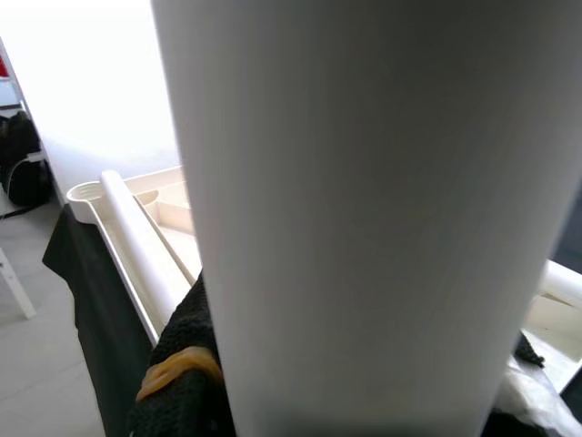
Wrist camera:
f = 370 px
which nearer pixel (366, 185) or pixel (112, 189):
pixel (366, 185)
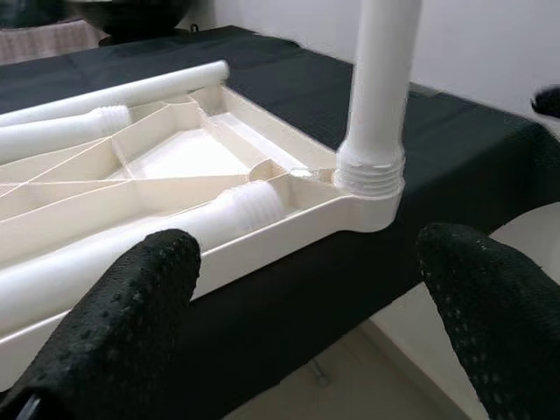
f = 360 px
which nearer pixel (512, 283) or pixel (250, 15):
pixel (512, 283)
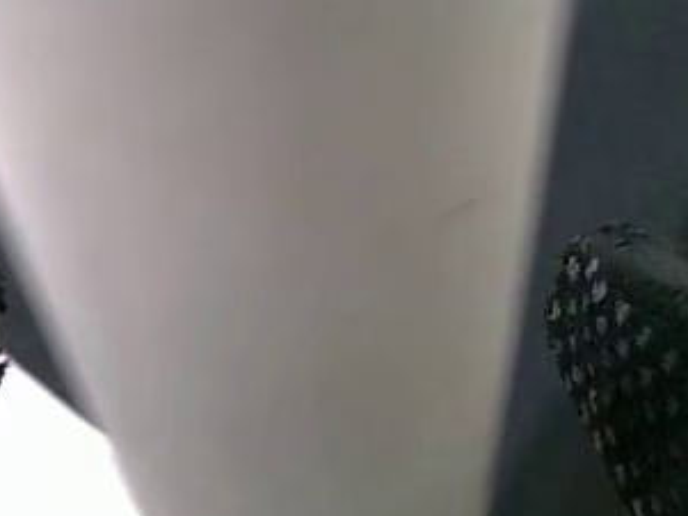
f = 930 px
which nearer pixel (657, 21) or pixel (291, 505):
pixel (291, 505)
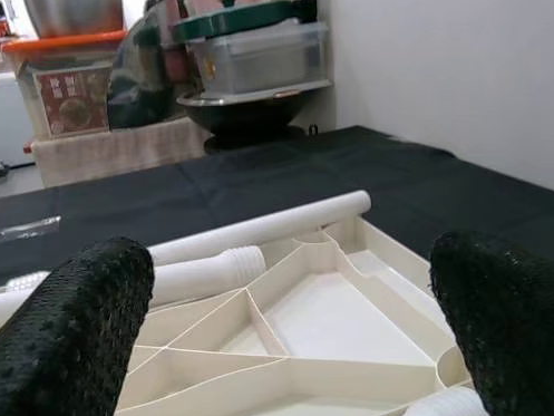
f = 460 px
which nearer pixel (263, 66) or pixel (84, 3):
pixel (263, 66)
